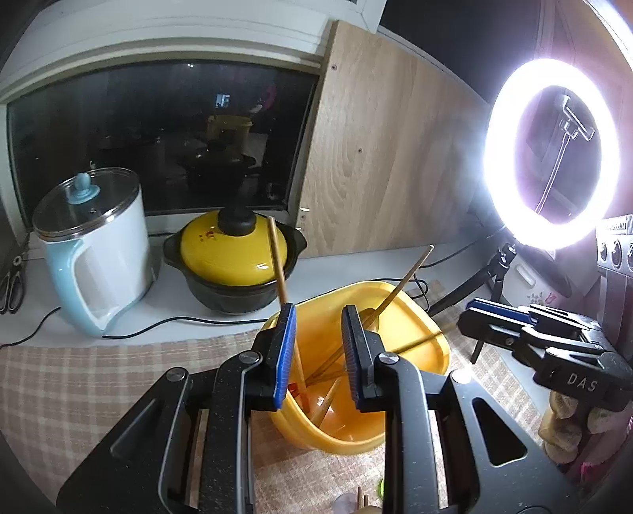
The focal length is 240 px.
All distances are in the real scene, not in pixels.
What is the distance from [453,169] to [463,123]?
119 mm

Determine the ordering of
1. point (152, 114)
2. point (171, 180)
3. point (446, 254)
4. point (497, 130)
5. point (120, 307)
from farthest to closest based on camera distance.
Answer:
point (446, 254)
point (171, 180)
point (152, 114)
point (120, 307)
point (497, 130)

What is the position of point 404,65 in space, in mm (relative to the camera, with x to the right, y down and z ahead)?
(149, -318, 309)

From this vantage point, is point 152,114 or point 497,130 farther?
point 152,114

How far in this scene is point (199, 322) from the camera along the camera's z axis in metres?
0.286

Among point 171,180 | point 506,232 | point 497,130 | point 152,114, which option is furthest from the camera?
point 171,180

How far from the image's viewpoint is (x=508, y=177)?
20.9 cm

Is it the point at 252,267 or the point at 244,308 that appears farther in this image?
the point at 244,308

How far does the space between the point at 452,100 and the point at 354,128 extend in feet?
0.873

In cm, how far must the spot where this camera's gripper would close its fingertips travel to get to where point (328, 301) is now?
6.4

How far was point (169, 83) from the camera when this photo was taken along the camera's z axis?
26.1 centimetres

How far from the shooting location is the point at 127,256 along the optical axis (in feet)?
0.746

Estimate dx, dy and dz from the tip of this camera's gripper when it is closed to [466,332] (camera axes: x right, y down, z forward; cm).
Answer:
(9.8, 1.9, 0.1)

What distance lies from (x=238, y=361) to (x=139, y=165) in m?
0.424

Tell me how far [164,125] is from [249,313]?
13.16 inches

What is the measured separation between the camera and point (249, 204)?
48.4cm

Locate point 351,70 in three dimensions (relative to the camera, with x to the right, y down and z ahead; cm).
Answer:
(5.1, -26.8, 28.9)

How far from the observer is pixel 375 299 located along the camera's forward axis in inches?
8.72

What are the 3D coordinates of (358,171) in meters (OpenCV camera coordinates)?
(0.070, -0.135, 0.398)

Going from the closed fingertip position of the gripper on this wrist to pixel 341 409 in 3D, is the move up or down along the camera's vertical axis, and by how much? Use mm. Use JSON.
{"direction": "down", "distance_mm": 141}

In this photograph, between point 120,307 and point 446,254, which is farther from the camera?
point 446,254

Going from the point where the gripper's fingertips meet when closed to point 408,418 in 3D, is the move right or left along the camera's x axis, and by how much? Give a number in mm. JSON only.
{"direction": "right", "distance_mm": 24}

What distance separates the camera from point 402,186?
0.461 meters

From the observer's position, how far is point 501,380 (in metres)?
0.303

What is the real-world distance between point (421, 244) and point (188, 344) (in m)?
0.578

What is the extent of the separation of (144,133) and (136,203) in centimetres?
16.8

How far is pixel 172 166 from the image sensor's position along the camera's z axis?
36.1 centimetres
